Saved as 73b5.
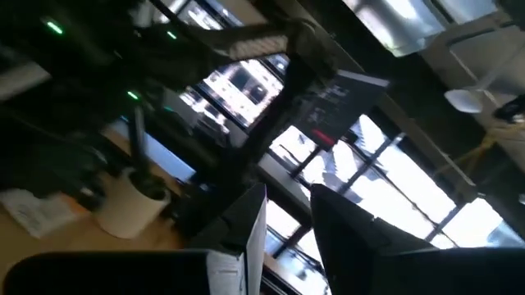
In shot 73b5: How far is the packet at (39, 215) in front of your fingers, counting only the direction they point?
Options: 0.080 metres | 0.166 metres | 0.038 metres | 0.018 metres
0.166 metres
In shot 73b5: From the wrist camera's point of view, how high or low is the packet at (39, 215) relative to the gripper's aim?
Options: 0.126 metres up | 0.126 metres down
0.126 metres down
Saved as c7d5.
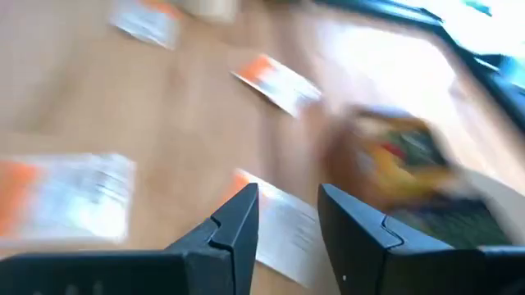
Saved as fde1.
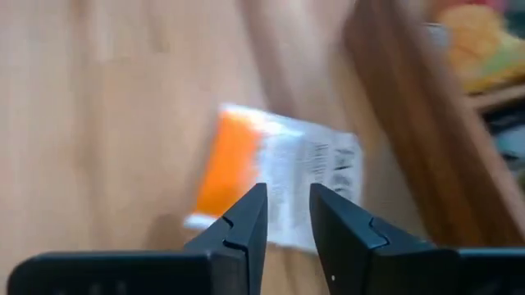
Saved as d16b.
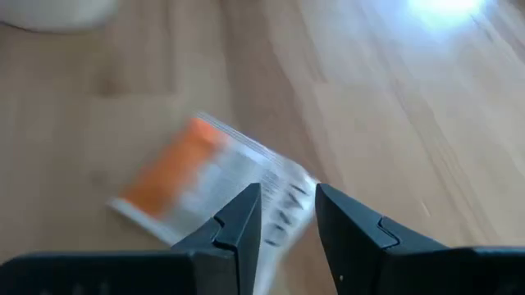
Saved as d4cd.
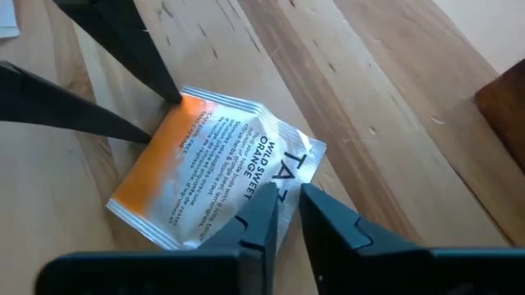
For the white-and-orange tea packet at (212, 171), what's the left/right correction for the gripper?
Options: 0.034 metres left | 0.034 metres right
0.034 metres left
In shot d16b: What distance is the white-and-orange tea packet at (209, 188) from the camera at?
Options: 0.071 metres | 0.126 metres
0.126 metres
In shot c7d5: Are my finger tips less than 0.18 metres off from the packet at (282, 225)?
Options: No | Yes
Yes
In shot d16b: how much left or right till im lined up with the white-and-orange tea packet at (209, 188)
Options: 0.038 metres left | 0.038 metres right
0.038 metres left
